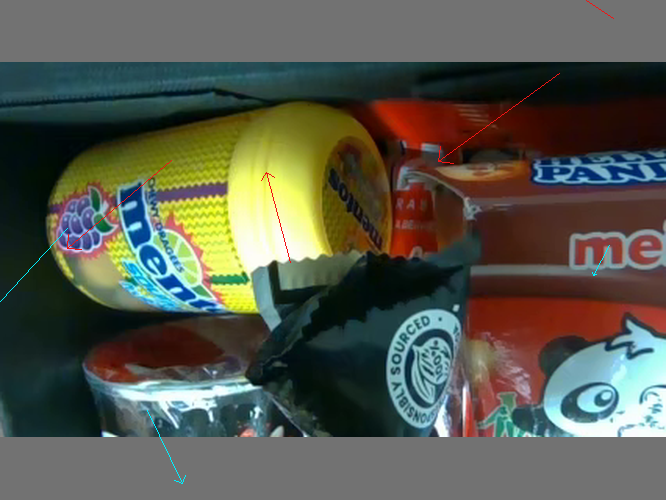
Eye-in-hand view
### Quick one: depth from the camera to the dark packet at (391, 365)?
7.0 cm.

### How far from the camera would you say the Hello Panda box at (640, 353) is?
8.0 cm.

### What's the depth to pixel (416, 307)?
7.3 cm.

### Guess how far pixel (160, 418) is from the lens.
14.7 cm.

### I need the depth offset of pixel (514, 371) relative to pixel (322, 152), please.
-3.3 cm.

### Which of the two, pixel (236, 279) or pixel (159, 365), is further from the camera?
Pixel (159, 365).

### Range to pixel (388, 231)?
14.3 cm.

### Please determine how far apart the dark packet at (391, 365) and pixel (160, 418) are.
10.1 cm.

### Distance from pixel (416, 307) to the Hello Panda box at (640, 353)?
4.1 cm.

